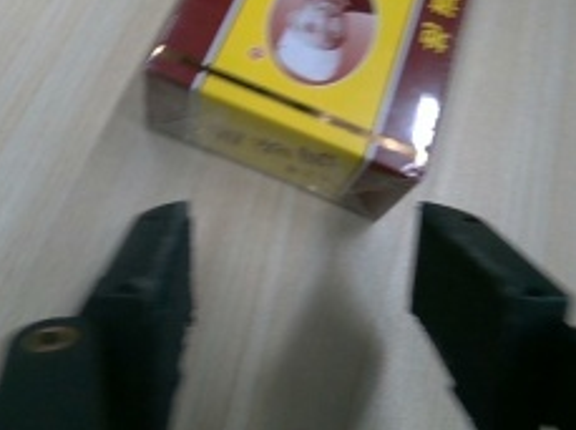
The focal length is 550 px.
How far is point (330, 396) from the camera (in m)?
0.12
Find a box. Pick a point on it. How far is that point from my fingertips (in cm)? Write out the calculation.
Where the fingertips would meet: pixel (303, 247), depth ≈ 11.4 cm
Box: pixel (298, 64), depth ≈ 11.0 cm
Ahead = object depth − fingertip depth = 11.0 − 11.4 = -0.4 cm
Right of the fingertips ≈ -0.1 cm
Down from the fingertips ≈ -3.7 cm
Total distance = √(ahead² + right² + down²) = √((-0.4)² + (-0.1)² + (-3.7)²) = 3.7 cm
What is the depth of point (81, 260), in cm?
11.6
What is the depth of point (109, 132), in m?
0.13
